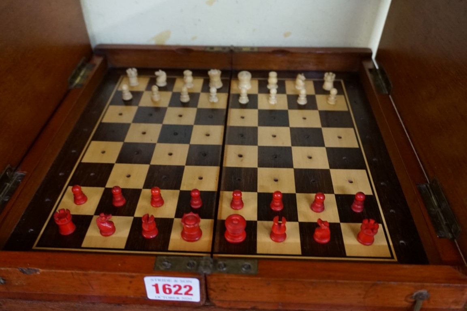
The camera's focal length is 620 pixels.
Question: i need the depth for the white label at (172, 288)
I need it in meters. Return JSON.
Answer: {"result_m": 0.36}

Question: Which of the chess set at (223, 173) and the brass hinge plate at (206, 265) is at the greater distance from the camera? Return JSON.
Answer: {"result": "chess set"}

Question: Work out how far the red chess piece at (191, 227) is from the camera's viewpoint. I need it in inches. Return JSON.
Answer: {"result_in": 15}

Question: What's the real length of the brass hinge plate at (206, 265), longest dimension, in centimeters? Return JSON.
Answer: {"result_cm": 6}

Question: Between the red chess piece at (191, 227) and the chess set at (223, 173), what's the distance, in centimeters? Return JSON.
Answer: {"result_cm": 7}

